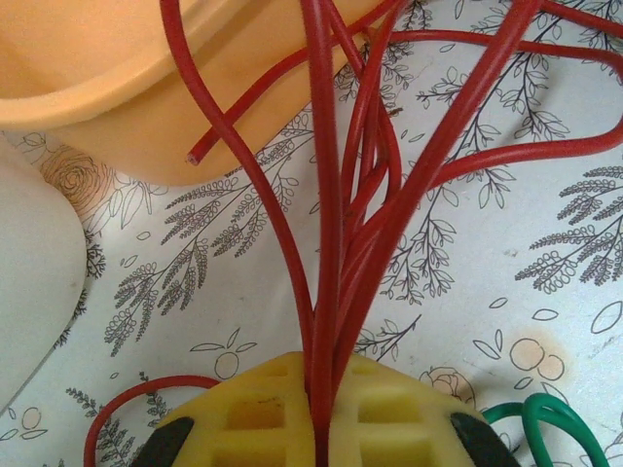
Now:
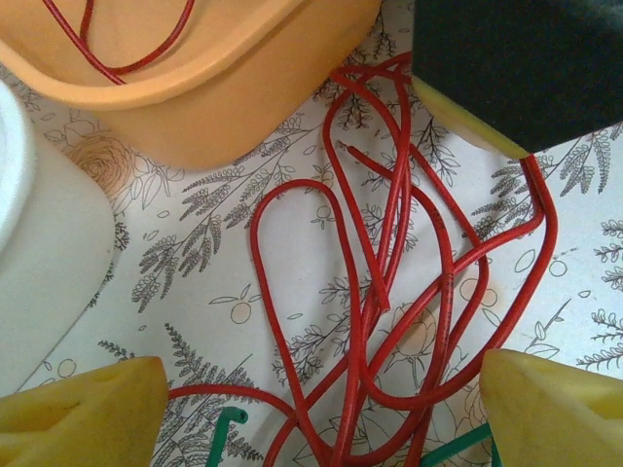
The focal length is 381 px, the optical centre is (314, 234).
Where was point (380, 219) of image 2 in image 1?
[404, 250]
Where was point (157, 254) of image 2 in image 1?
[134, 285]
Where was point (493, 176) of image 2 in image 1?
[561, 194]
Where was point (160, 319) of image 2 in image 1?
[134, 366]
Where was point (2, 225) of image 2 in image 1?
out of view
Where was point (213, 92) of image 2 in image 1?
[171, 94]
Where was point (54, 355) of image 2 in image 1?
[18, 401]
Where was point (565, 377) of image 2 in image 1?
on the gripper
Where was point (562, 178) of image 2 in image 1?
out of view
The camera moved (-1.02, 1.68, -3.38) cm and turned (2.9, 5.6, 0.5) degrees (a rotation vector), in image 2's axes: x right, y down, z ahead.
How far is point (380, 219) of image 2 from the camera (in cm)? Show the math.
In image 1: (404, 250)
Lens distortion: small
Without the rotation = (404, 250) rotated by (-2.9, -5.6, -0.5) degrees = (366, 268)
Shift in y = 268 - 219 = 49 px
Pixels from centre = 268 - 234 = 34 px
Depth = (focal length × move down - pixels from centre × move ahead) / shift = (381 × 1.68 - 34 × (-3.38)) / 49 = (640.08 - (-114.92)) / 49 = 755 / 49 = 15.4 cm
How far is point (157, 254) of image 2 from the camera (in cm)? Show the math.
In image 1: (134, 285)
Lens distortion: small
Without the rotation = (134, 285) rotated by (-2.9, -5.6, -0.5) degrees = (85, 310)
Shift in x = 85 - 157 = -72 px
Pixels from centre = 85 - 314 = -229 px
Depth = (focal length × move right - pixels from centre × move ahead) / shift = (381 × (-1.02) - (-229) × (-3.38)) / (-72) = (-388.62 - 774.02) / (-72) = -1162.64 / (-72) = 16.1 cm
